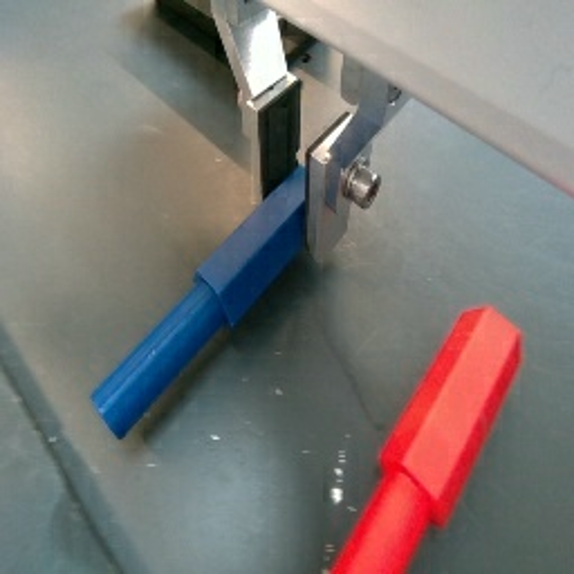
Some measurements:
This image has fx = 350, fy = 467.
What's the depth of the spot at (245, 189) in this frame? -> approx. 174 millimeters
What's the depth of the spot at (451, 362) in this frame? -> approx. 114 millimeters
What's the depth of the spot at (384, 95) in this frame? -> approx. 106 millimeters
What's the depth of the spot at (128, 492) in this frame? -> approx. 115 millimeters
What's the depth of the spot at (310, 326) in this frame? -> approx. 141 millimeters
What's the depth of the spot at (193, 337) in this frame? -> approx. 131 millimeters
